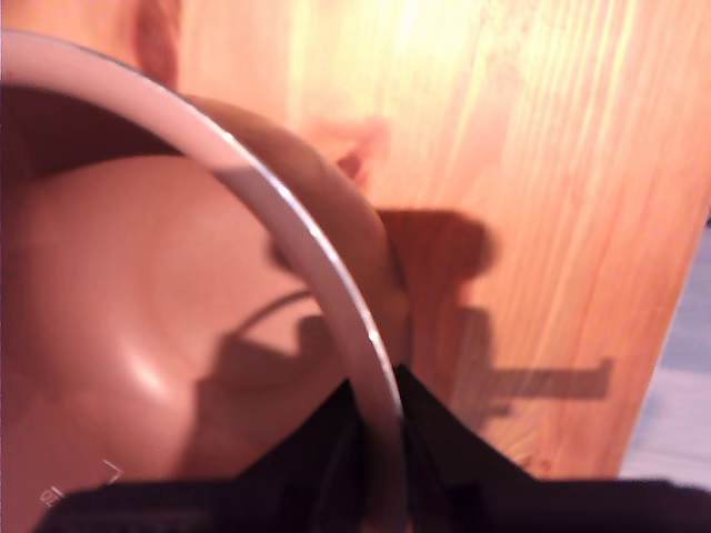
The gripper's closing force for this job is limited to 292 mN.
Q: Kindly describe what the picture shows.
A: A close-up view from a gripper shows the curved rim and smooth interior of a round, pinkish-brown vessel resting on a light wooden surface, with dark shadows cast across both.
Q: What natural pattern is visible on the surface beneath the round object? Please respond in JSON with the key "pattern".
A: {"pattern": "wood grain with knots"}
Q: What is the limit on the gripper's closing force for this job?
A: The closing force is limited to 292 mN.
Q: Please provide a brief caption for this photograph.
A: Round vessel on a wooden surface
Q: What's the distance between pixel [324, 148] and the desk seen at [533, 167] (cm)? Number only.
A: 9.4
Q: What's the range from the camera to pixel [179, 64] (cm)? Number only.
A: 23.0
